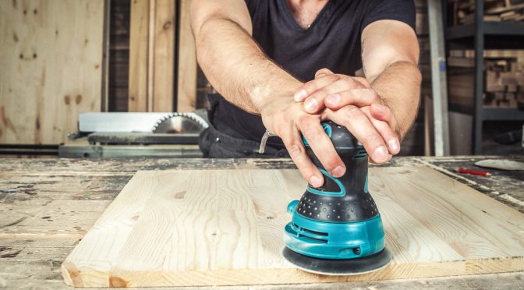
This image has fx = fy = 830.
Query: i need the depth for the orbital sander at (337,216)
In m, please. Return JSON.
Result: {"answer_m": 0.953}
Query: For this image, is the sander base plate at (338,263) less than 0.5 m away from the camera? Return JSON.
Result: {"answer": false}
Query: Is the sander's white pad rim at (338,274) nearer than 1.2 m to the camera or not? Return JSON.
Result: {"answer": true}
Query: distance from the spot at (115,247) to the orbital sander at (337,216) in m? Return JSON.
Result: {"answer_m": 0.275}
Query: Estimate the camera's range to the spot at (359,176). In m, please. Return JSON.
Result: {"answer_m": 0.978}
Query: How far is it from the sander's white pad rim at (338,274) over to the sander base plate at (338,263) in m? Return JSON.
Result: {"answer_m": 0.017}
